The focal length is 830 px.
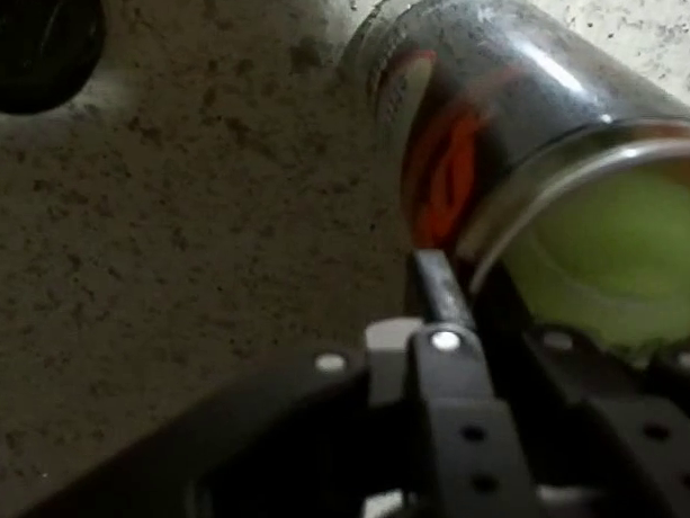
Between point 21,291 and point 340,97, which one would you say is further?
point 21,291

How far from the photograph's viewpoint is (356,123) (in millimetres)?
365

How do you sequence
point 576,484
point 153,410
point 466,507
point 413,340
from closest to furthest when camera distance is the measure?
point 466,507 → point 576,484 → point 413,340 → point 153,410

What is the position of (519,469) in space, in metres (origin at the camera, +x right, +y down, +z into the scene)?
(0.019, 0.023, 0.094)

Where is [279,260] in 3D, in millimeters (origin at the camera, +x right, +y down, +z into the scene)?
(-32, 1, 399)

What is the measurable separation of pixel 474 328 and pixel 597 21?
0.830 feet

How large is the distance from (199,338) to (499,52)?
0.253 m

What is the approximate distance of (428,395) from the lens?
0.365ft

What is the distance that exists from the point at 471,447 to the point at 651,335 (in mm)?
117

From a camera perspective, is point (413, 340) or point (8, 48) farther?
point (8, 48)

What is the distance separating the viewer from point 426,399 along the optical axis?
10.9 cm

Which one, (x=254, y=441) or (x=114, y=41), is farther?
(x=114, y=41)

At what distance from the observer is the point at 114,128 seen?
14.13 inches

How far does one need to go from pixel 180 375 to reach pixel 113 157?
0.123 m

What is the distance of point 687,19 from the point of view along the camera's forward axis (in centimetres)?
35.3

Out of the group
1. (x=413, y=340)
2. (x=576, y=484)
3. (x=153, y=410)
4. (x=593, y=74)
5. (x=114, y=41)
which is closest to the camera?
(x=576, y=484)

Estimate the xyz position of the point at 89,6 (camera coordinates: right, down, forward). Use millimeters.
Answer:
(-103, -102, 323)

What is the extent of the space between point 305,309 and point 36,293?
0.429 ft

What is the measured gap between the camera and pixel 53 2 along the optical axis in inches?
12.56

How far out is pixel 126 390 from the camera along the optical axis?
1.388 feet

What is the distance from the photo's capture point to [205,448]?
0.102 metres

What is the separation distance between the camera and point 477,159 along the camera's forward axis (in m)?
0.177

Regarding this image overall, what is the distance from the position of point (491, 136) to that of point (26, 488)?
0.356m
